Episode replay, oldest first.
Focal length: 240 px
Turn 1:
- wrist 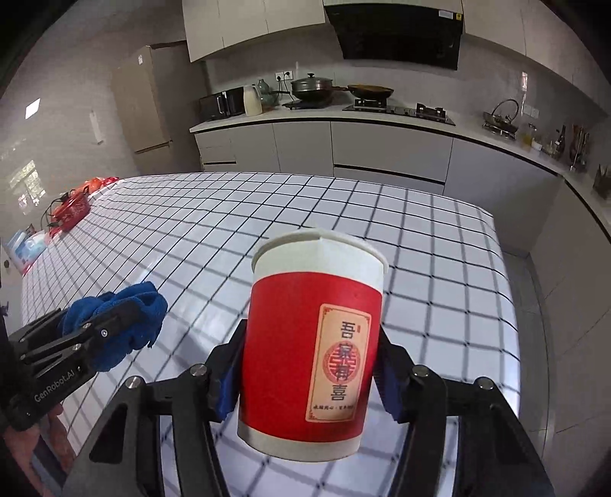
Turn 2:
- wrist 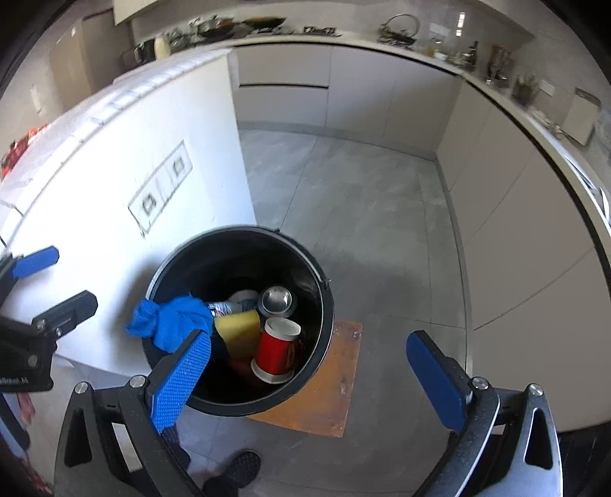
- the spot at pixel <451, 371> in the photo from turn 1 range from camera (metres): 0.164
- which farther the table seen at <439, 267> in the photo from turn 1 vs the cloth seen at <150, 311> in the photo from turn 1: table
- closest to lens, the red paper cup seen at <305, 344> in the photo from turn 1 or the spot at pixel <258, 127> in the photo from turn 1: red paper cup seen at <305, 344> in the photo from turn 1
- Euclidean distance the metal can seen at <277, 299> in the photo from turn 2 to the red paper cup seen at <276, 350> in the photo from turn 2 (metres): 0.081
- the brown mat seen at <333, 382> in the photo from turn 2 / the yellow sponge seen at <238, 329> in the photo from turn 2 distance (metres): 0.238
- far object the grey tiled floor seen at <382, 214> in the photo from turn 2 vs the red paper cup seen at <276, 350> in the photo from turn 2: grey tiled floor
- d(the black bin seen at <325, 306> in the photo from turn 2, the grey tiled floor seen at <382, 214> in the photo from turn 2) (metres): 1.082
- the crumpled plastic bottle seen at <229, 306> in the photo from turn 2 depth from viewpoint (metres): 0.355
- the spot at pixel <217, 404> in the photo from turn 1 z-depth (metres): 0.060
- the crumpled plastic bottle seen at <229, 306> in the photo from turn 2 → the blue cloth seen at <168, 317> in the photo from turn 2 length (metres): 0.122
